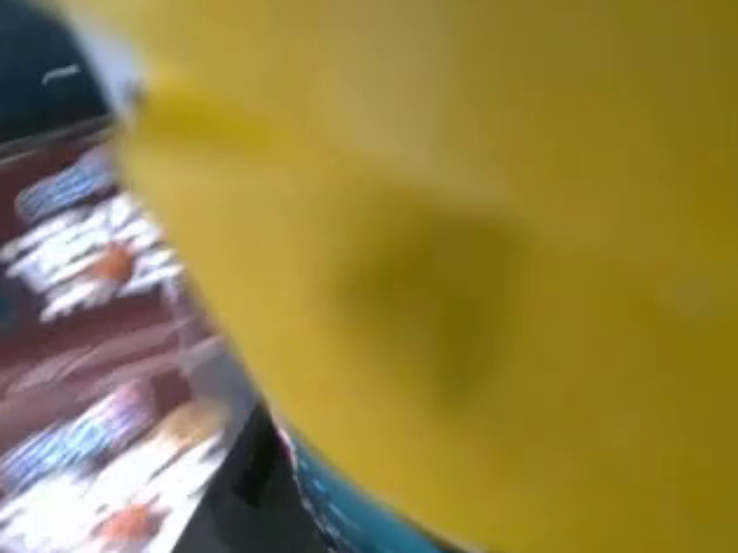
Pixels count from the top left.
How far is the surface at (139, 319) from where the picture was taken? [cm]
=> 26.5cm
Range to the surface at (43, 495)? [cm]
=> 26.2cm
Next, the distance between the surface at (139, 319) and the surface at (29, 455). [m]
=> 0.053m
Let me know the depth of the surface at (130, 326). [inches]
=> 10.3in
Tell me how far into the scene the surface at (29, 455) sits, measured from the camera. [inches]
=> 9.9in
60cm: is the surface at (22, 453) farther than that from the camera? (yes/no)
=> No
